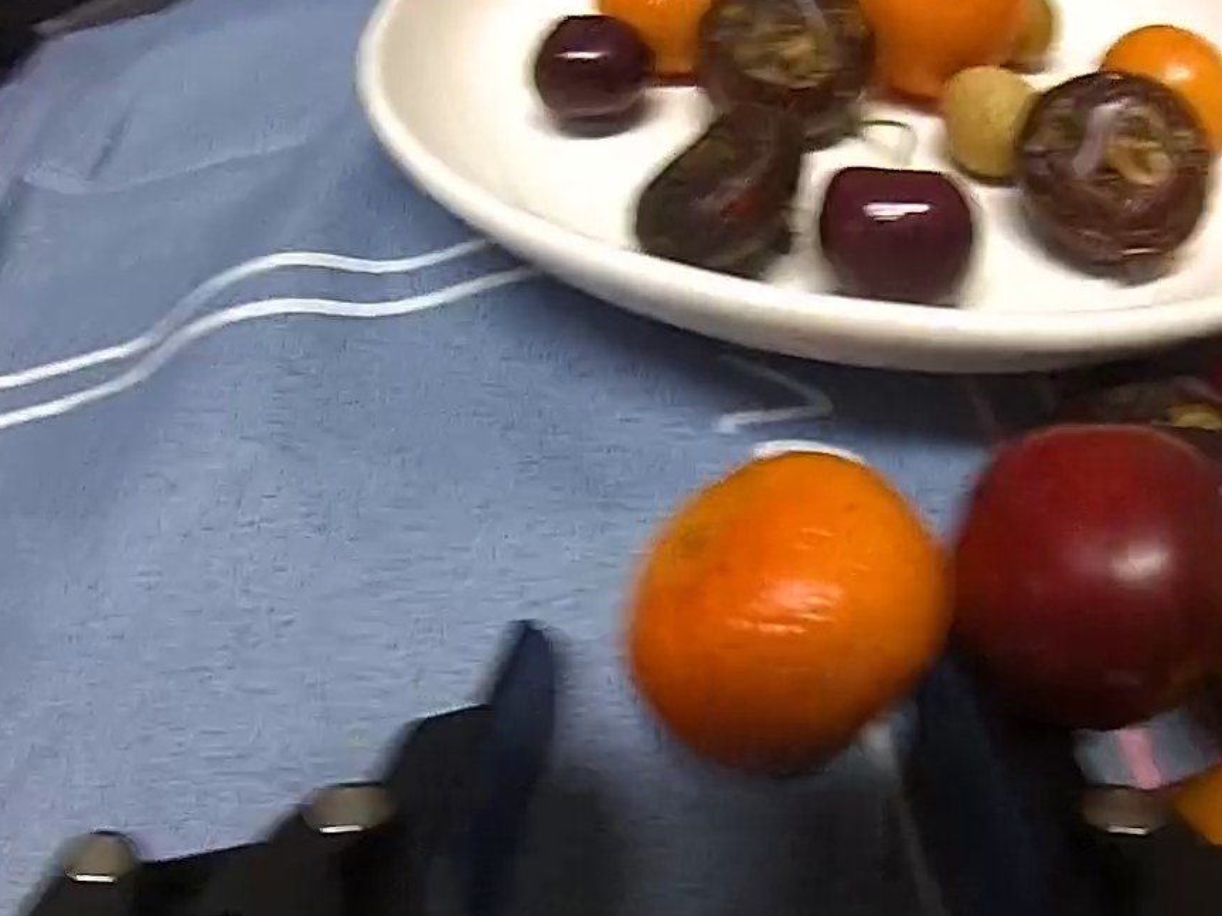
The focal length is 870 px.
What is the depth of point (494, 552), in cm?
13.5
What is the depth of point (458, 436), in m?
0.149
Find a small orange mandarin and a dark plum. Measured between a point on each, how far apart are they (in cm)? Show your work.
Small orange mandarin: pixel (785, 610), depth ≈ 8.9 cm
Dark plum: pixel (1099, 572), depth ≈ 8.3 cm
Difference across the image ≈ 3.2 cm
Depth difference = 8.9 - 8.3 = 0.6 cm
Distance = sqrt(difference across the image^2 + depth difference^2) = sqrt(3.2^2 + 0.6^2) = 3.3 cm
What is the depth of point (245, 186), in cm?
20.5
